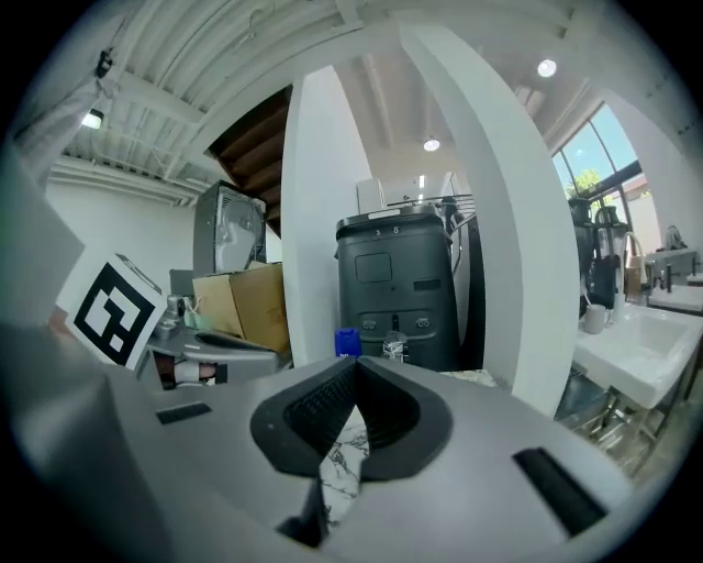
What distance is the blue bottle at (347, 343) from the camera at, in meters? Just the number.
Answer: 0.336
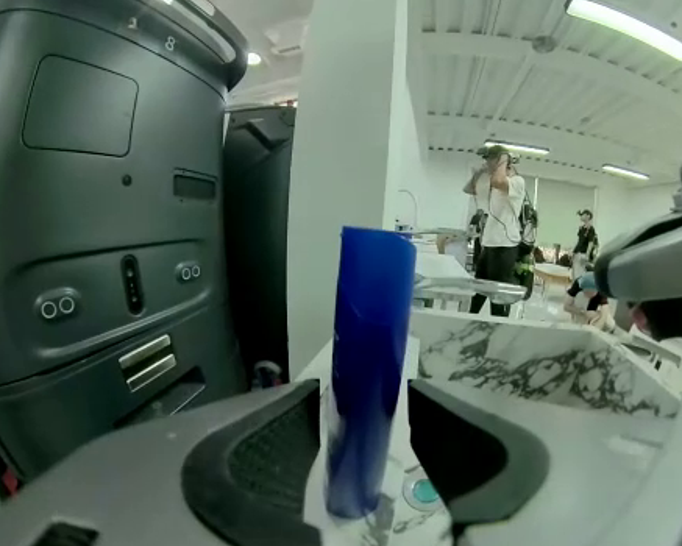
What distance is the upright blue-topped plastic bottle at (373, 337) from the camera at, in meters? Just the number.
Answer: 0.094
